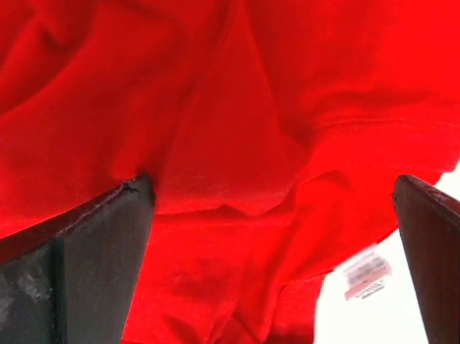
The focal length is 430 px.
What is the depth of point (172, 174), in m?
0.162
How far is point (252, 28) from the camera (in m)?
0.150
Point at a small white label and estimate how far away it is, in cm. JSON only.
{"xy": [367, 271], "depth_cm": 23.9}
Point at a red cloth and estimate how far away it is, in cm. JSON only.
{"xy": [254, 45], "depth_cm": 15.1}
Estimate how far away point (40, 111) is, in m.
0.141
